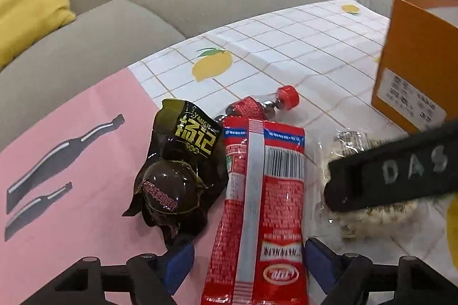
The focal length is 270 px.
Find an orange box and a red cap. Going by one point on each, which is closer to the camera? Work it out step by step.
Orange box: pixel (452, 59), depth ≈ 13.6 cm
Red cap: pixel (288, 96), depth ≈ 22.2 cm
Depths: 13.6 < 22.2
Closer: orange box
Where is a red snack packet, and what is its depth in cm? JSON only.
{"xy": [257, 271], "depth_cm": 15.0}
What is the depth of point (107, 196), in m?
0.198
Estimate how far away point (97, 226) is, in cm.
18.2
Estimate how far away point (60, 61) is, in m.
0.377
